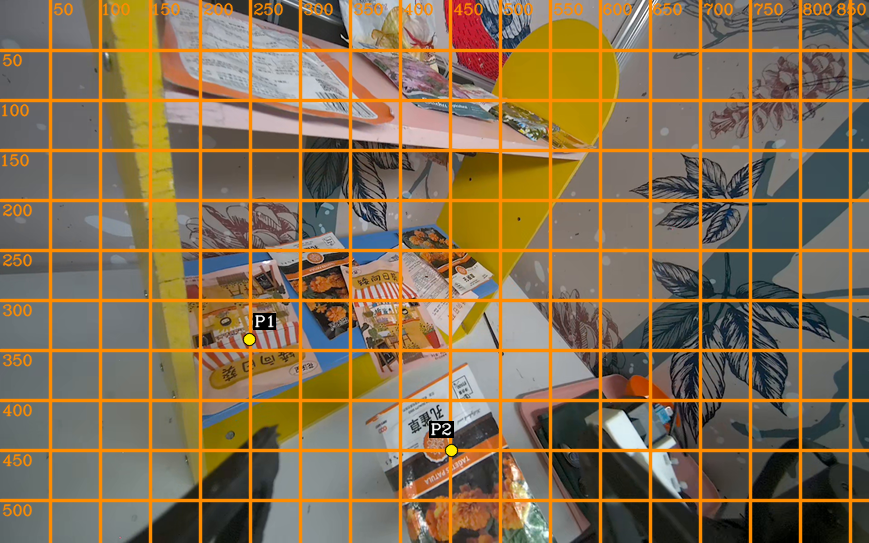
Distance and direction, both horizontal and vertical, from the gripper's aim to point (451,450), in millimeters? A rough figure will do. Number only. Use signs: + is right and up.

[18, -154]

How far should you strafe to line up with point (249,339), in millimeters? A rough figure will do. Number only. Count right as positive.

-194

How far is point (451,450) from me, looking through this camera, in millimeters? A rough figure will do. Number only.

252

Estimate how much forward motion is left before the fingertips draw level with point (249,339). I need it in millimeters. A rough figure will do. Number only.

199

